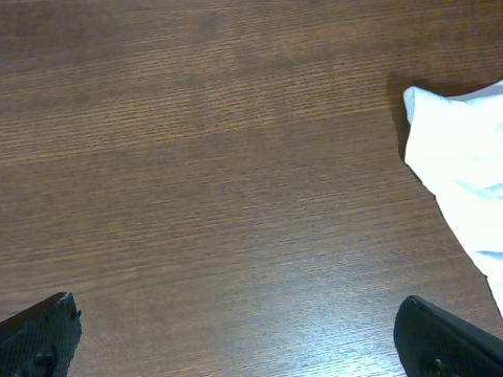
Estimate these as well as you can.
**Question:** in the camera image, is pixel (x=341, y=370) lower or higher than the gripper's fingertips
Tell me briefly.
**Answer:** Pixel (x=341, y=370) is lower in the camera image.

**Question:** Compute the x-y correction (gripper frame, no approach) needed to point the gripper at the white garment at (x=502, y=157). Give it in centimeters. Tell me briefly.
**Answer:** Go 21.6cm right and 2.1cm down.

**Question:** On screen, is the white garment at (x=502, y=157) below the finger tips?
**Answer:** No.

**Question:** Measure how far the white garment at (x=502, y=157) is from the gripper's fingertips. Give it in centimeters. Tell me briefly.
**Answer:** It's 28.8cm.

